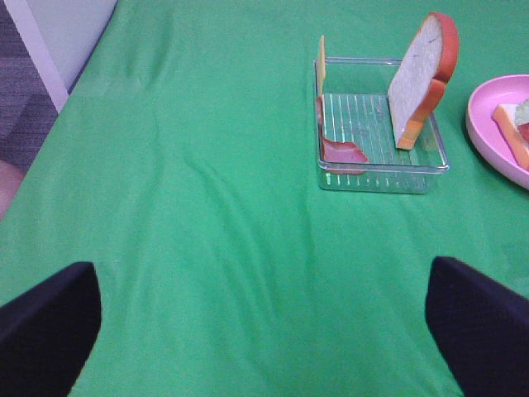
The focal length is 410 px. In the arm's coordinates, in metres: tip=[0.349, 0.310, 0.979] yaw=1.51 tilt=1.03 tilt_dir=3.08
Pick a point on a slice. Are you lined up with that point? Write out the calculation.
Slice: at (416, 91)
Where the gripper would land if lowered vertically: below the picture
Error right in the picture ~ 0.178 m
Error up in the picture ~ 0.312 m
Picture right, in the arm's axes = (cos(yaw), sin(yaw)) = (cos(1.51), sin(1.51)) = (0.061, 0.998)
Picture up, in the arm's axes = (-sin(yaw), cos(yaw)) = (-0.998, 0.061)
Move = error right * picture right + error up * picture up = 0.178 * (0.061, 0.998) + 0.312 * (-0.998, 0.061) = (-0.301, 0.197) m
New position = tip + move = (0.349, 0.310) + (-0.301, 0.197) = (0.048, 0.507) m
Length of the move = sqrt((-0.301)**2 + 0.197**2) = 0.360 m
Lined up (within 0.02 m)? 0.360 >= 0.02, so no
